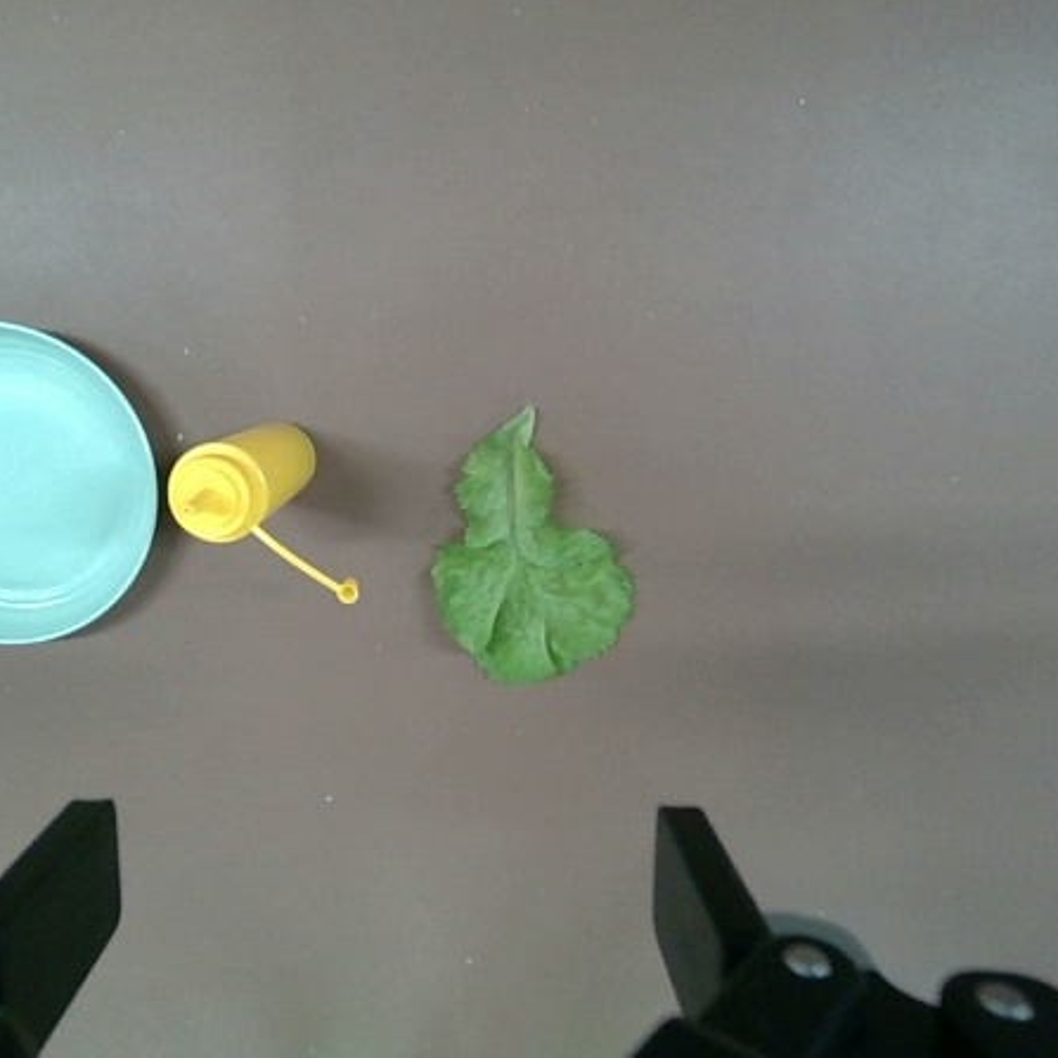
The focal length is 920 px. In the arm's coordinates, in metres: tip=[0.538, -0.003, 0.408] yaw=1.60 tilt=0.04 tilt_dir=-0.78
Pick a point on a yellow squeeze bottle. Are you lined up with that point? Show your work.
Yellow squeeze bottle: pixel (244, 484)
Spot straight below the gripper: (452, 494)
Offset right in the image ≈ -0.090 m
Offset up in the image ≈ 0.028 m
Image right, in the arm's axes = (cos(yaw), sin(yaw)) = (cos(1.60), sin(1.60)) = (-0.029, 1.000)
Image up, in the arm's axes = (-sin(yaw), cos(yaw)) = (-1.000, -0.029)
Move = offset right × image right + offset up × image up = -0.090 × (-0.029, 1.000) + 0.028 × (-1.000, -0.029) = (-0.025, -0.091) m
New position = tip + move = (0.538, -0.003) + (-0.025, -0.091) = (0.513, -0.094) m
Length of the move = √((-0.025)² + (-0.091)²) = 0.094 m
Lined up (within 0.02 m)? 0.094 ≥ 0.02, so no
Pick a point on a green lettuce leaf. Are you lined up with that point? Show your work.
Green lettuce leaf: pixel (526, 573)
Spot straight below the gripper: (452, 494)
Offset right in the image ≈ 0.045 m
Offset up in the image ≈ -0.048 m
Image right, in the arm's axes = (cos(yaw), sin(yaw)) = (cos(1.60), sin(1.60)) = (-0.029, 1.000)
Image up, in the arm's axes = (-sin(yaw), cos(yaw)) = (-1.000, -0.029)
Move = offset right × image right + offset up × image up = 0.045 × (-0.029, 1.000) + (-0.048) × (-1.000, -0.029) = (0.047, 0.046) m
New position = tip + move = (0.538, -0.003) + (0.047, 0.046) = (0.585, 0.043) m
Length of the move = √(0.047² + 0.046²) = 0.066 m
Lined up (within 0.02 m)? 0.066 ≥ 0.02, so no
